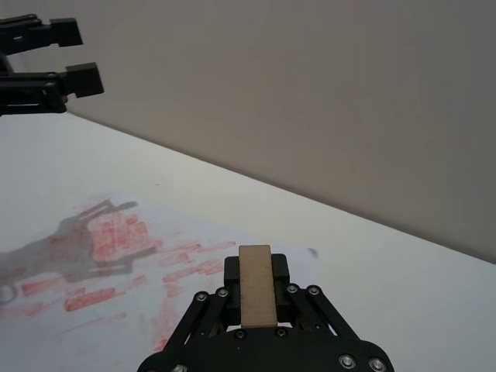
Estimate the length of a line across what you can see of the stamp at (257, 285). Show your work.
True span ~ 1.6 cm
Edge pixels: (240, 286), (274, 285)
Span in pixels = sqrt((274 - 240)**2 + (286 - 285)**2) = 34 px
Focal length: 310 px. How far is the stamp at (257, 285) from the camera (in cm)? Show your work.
Depth = focal length * true span / span in pixels = 310 * 1.6 / 34 = 14.6 cm
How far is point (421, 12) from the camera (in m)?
0.26
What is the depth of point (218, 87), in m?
0.42
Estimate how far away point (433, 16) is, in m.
0.26
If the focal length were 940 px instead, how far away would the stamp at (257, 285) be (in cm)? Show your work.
Depth = focal length * true span / span in pixels = 940 * 1.6 / 34 = 44.2 cm
